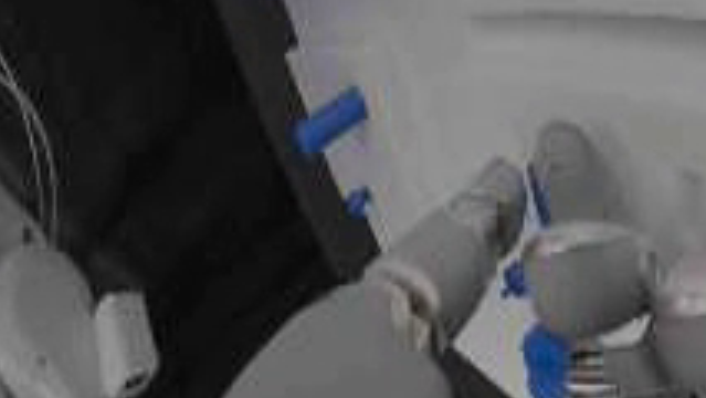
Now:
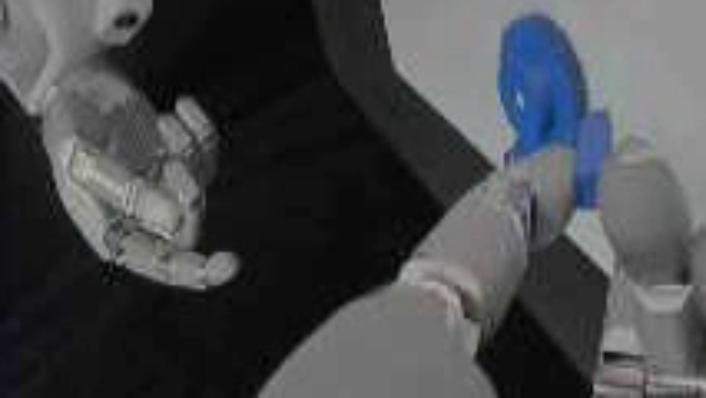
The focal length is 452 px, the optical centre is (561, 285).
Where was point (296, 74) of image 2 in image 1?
[298, 259]
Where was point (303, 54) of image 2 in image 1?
[301, 239]
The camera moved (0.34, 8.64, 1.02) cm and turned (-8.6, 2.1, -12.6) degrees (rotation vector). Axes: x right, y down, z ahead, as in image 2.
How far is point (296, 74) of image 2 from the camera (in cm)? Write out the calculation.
Same point in image 1: (298, 259)
Lens distortion: too large to triangulate
Depth by eye ≈ 117.4 cm
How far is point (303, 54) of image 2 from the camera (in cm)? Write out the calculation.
Same point in image 1: (301, 239)
Lens distortion: too large to triangulate
Depth by eye ≈ 115.4 cm
